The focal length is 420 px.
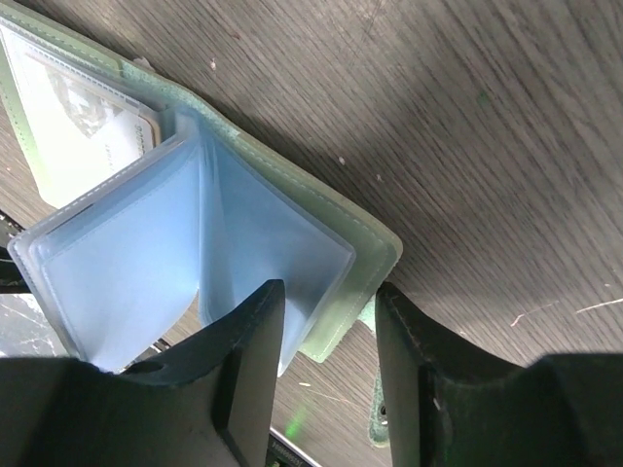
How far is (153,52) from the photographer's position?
0.413ft

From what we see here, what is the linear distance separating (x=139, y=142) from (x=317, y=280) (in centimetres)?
7.5

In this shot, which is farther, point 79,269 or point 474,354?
point 79,269

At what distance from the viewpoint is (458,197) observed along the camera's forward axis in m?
0.112

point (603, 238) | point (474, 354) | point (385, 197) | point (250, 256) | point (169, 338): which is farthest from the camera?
point (169, 338)

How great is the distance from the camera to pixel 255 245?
0.502 feet

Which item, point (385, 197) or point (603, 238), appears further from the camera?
point (385, 197)

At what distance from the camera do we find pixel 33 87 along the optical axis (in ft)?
0.490

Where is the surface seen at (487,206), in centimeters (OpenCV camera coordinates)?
(4.7, -0.7, 11.0)

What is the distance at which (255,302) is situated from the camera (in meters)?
0.119

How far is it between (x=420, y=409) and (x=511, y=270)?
0.216 feet

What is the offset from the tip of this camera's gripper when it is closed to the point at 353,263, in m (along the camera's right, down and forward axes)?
(0.008, -0.010, -0.011)

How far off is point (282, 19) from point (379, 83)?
0.090ft

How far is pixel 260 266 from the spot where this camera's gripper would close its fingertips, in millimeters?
27

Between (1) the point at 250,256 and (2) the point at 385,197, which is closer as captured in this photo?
(2) the point at 385,197

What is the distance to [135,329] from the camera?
145 mm

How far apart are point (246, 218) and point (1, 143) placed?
14.1cm

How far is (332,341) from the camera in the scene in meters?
0.181

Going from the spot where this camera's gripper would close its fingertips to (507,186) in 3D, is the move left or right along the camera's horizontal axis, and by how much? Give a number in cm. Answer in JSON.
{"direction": "right", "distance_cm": 4.4}

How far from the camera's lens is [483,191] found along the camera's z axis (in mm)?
108

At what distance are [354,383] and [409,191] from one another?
5.25 inches

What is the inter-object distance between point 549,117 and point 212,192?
10.4cm

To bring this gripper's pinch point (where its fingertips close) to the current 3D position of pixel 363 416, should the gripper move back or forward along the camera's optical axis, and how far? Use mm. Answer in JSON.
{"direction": "forward", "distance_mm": 91}

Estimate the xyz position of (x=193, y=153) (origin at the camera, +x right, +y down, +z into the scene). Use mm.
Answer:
(-36, -25, 133)

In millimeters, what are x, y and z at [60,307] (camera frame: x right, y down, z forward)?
(-62, 19, 107)

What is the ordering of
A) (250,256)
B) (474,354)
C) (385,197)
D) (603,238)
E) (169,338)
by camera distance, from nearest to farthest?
(474,354)
(603,238)
(385,197)
(250,256)
(169,338)

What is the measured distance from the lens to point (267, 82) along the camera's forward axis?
115 mm
